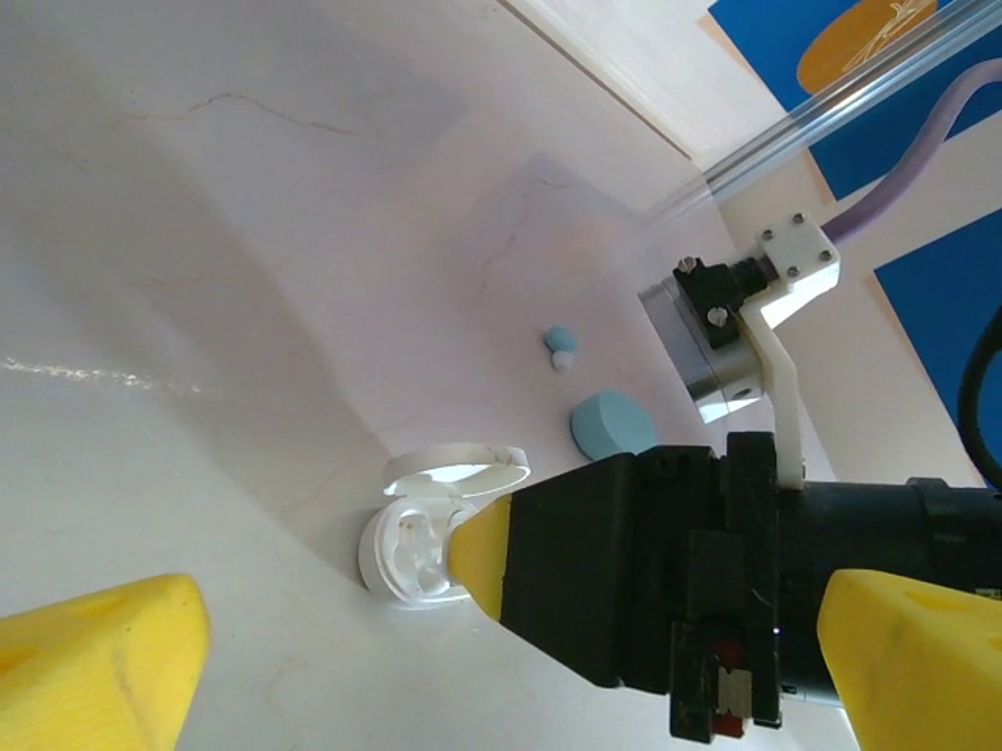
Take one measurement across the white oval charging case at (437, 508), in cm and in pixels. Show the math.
Physical size ~ 6.1 cm
Edges: (391, 601), (471, 442)
Size in the image = sqrt((471 - 391)**2 + (601 - 442)**2) = 178 px
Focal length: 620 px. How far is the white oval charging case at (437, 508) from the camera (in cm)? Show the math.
Distance from the camera = focal length * physical size / size in the image = 620 * 6.1 / 178 = 21.2 cm
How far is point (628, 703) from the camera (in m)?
0.295
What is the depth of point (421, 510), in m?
0.231
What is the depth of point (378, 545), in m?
0.212
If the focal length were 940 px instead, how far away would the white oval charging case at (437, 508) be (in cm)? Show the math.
Distance from the camera = focal length * physical size / size in the image = 940 * 6.1 / 178 = 32.2 cm
